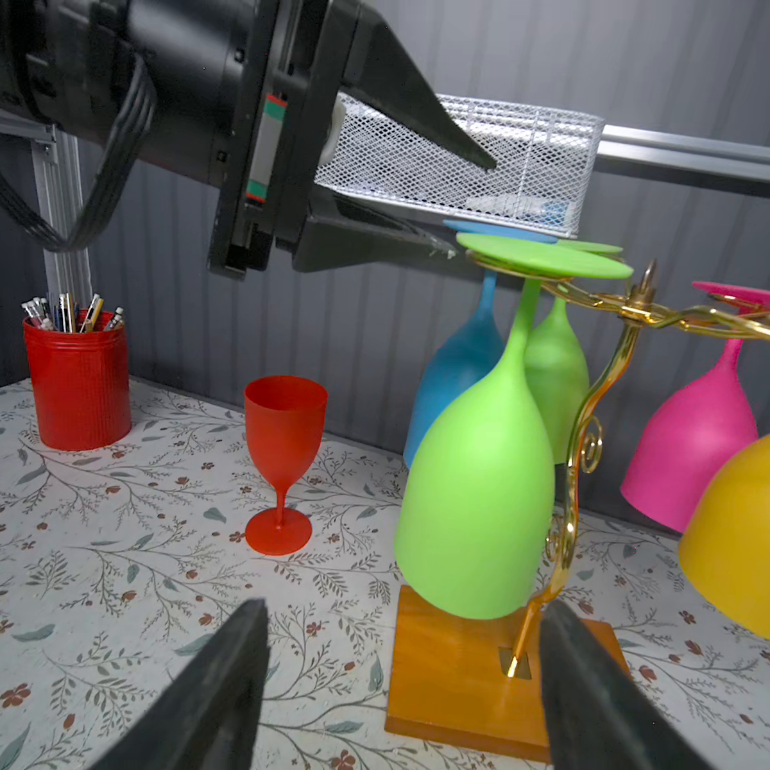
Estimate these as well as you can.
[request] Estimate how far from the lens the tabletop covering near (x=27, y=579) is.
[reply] approx. 39.8cm
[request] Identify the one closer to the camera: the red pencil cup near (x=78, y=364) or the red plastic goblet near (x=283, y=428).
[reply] the red plastic goblet
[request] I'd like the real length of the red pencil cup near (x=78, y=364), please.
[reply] approx. 15.0cm
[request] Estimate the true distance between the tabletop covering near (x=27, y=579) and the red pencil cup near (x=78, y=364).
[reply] approx. 24.1cm
